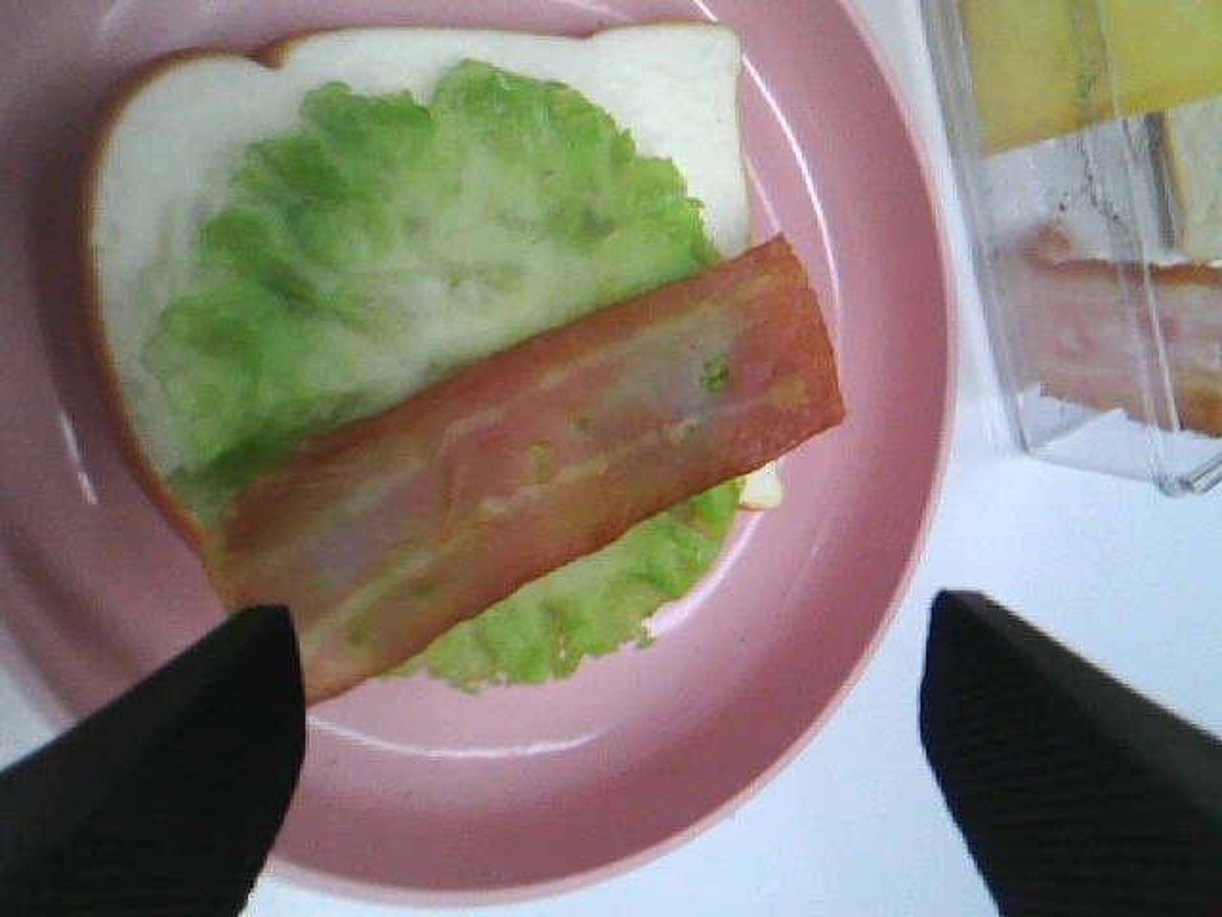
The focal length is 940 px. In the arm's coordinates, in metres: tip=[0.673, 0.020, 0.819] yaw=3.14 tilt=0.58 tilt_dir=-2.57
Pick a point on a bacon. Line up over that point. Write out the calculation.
Bacon: pixel (409, 516)
Spot straight below the gripper: (463, 580)
Gap right in the picture ~ -0.010 m
Gap up in the picture ~ 0.012 m
Picture right, in the arm's axes = (cos(yaw), sin(yaw)) = (cos(3.14), sin(3.14)) = (-1.000, 0.002)
Picture up, in the arm's axes = (-sin(yaw), cos(yaw)) = (-0.002, -1.000)
Move = gap right * picture right + gap up * picture up = -0.010 * (-1.000, 0.002) + 0.012 * (-0.002, -1.000) = (0.010, -0.012) m
Target = tip + move = (0.673, 0.020) + (0.010, -0.012) = (0.683, 0.008) m
Distance to move = sqrt(0.010**2 + (-0.012)**2) = 0.016 m
Lined up before the move (within 0.02 m)? 0.016 < 0.02, so yes
